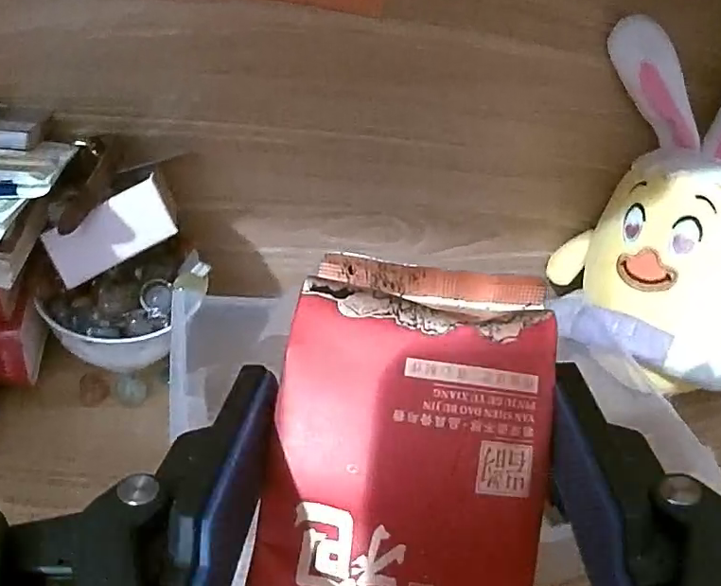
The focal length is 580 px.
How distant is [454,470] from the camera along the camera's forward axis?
4.09 inches

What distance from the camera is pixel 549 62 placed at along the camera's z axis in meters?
0.368

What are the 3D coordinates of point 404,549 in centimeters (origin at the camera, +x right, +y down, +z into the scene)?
(0.7, 4.7, 9.9)

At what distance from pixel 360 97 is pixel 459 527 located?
30.7 cm

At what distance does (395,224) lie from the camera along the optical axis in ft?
1.377

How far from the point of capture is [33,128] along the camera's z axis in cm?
28.1

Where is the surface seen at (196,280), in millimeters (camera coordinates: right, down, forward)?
(-97, -6, 334)

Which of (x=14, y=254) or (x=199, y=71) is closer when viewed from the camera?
(x=14, y=254)

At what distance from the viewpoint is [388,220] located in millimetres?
416

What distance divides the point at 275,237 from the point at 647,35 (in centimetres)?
30.2

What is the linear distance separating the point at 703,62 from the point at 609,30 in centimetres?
10.5

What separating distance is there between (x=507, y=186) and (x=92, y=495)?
1.146ft

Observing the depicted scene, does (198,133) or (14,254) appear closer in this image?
(14,254)

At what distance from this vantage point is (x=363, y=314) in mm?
117

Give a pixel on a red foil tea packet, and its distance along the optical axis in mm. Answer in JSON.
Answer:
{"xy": [403, 518], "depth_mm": 101}

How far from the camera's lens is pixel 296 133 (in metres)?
0.360

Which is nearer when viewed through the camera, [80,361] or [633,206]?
[80,361]

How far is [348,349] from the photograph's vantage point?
114 millimetres
